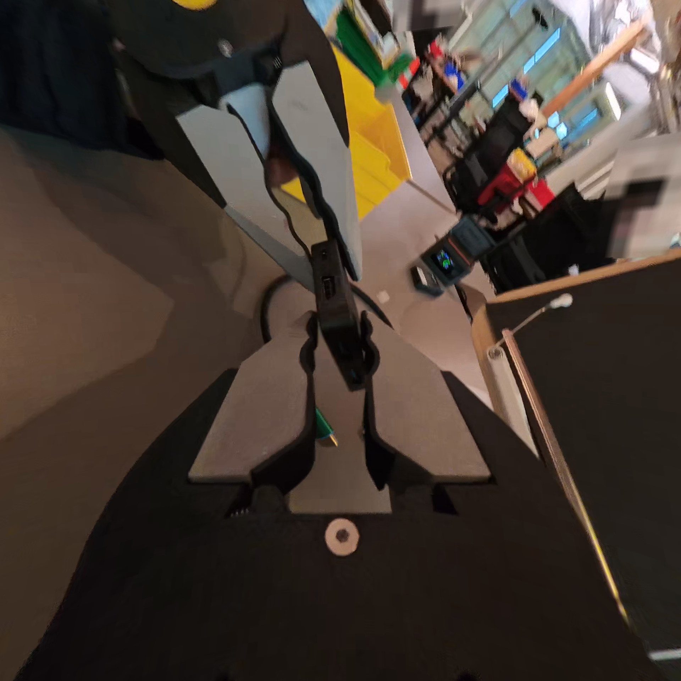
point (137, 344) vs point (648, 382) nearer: point (137, 344)
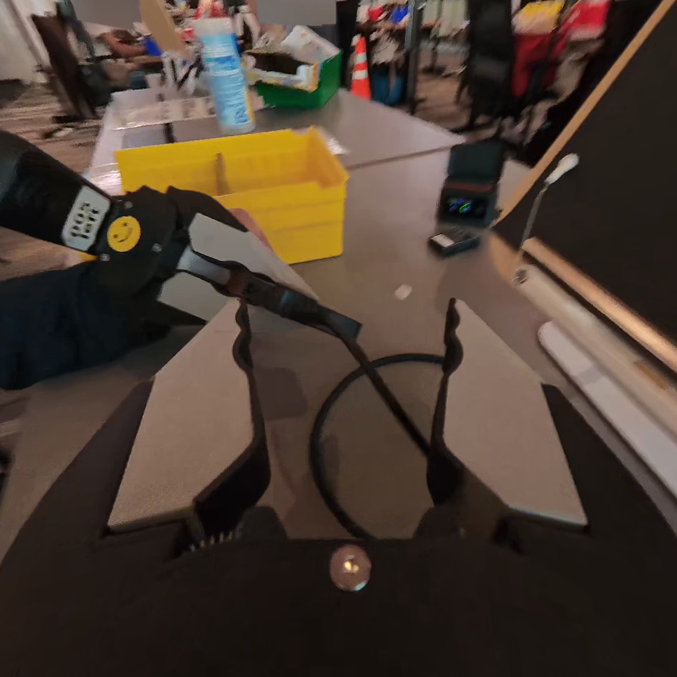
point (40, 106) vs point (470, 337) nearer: point (470, 337)
